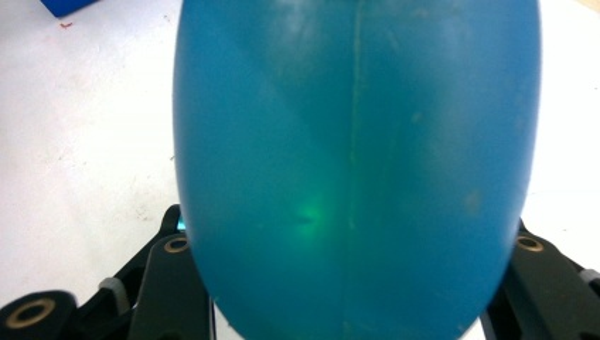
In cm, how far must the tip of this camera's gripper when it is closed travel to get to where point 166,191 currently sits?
14.0

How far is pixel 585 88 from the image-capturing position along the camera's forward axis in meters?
0.232

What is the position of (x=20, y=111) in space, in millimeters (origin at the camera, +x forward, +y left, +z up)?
(245, 224, 47)

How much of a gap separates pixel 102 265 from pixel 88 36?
0.213 meters

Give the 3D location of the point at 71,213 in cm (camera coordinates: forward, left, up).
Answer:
(20.7, 15.5, -3.0)

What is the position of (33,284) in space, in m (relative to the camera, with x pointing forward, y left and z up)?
(0.188, 0.164, -0.070)

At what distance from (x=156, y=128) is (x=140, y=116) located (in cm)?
1.8

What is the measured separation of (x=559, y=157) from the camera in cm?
20.9

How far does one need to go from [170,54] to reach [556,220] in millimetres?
311

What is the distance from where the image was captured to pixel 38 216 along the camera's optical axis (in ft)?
0.679

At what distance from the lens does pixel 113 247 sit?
0.196 meters

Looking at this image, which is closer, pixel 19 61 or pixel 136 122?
pixel 136 122

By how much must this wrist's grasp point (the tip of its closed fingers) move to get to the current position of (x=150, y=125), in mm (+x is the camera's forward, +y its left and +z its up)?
(122, 122, 40)

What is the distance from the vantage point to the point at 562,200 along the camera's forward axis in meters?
0.197

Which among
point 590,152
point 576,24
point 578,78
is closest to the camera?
point 590,152

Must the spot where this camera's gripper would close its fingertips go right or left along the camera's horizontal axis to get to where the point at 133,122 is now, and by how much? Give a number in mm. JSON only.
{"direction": "left", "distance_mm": 136}

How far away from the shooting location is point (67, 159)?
0.737ft

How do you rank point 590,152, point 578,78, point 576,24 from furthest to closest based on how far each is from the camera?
point 576,24, point 578,78, point 590,152

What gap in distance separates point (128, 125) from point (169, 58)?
0.228ft

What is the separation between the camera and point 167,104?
0.791 feet

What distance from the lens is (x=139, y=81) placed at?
25.3 centimetres

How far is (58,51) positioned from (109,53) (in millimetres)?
48

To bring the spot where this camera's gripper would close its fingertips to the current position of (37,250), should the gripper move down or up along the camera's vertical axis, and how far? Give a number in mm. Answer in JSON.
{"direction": "down", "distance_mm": 45}

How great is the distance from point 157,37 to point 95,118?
91mm

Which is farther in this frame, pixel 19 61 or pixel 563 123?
pixel 19 61

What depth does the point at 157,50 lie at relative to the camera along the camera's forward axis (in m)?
0.267

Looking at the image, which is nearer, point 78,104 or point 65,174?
point 65,174
